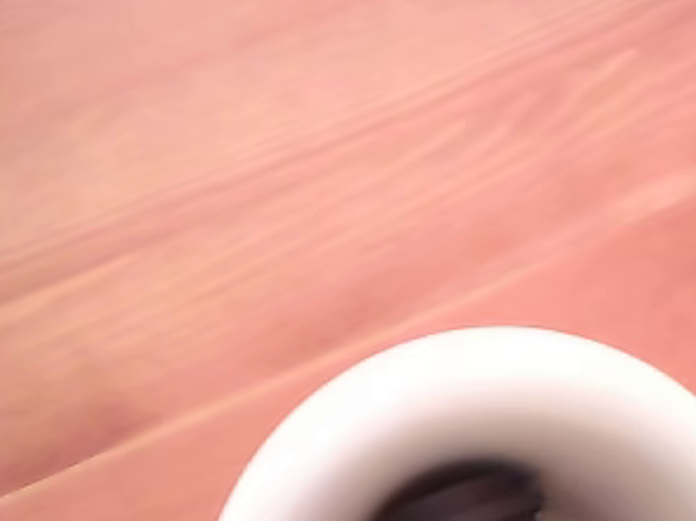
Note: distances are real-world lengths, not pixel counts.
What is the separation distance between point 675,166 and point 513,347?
115 mm

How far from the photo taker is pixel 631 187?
0.859 ft

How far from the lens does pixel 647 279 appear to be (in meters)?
0.25

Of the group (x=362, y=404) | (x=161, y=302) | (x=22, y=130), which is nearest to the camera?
(x=362, y=404)

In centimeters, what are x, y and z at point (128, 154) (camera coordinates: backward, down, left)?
(-28.6, -2.7, 5.6)

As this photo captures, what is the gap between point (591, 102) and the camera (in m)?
0.28

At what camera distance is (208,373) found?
25.3cm

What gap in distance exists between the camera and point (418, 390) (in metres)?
0.17

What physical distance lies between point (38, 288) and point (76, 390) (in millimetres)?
30

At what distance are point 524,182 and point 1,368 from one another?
0.438 ft

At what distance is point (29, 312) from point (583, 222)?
13.6 centimetres

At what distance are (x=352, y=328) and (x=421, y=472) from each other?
0.07m

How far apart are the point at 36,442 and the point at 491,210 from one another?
12.0cm

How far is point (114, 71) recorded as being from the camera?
300 mm

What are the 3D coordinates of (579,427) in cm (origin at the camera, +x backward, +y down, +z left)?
(-17.2, 2.8, -3.8)

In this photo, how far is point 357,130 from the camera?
281 millimetres

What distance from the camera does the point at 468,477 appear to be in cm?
19.0

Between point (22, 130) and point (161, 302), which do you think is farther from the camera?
point (22, 130)

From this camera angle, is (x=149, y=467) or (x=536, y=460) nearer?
(x=536, y=460)

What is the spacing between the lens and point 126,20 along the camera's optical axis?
30.8 cm

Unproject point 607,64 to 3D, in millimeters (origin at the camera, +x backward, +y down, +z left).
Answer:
(-281, -52, -69)

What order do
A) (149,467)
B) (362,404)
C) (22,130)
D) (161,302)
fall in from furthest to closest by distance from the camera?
(22,130) → (161,302) → (149,467) → (362,404)

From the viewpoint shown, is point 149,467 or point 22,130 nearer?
point 149,467
